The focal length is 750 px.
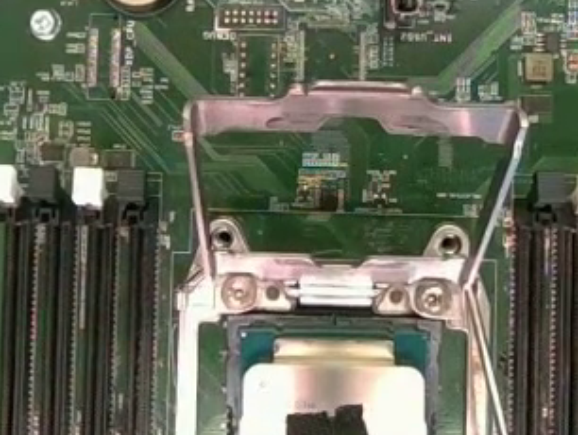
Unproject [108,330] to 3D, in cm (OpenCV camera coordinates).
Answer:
(-4.4, 2.7, 18.5)

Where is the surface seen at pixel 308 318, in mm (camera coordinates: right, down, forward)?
(5, 24, 184)

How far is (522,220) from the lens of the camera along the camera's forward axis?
18.4 cm

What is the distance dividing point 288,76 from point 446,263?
0.195 feet

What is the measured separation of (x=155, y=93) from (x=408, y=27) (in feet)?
0.21

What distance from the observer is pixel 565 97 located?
0.604 feet

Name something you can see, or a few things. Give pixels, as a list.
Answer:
- cpu cover (354,116)

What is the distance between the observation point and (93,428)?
18.8cm

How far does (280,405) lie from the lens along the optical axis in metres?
0.18

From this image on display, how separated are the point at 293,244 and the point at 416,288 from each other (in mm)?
31

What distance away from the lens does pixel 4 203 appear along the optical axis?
0.564 ft

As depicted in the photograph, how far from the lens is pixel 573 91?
184 mm

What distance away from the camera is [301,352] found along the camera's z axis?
183 mm

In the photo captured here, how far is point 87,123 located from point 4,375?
6.4 cm

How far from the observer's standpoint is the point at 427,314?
0.18 m
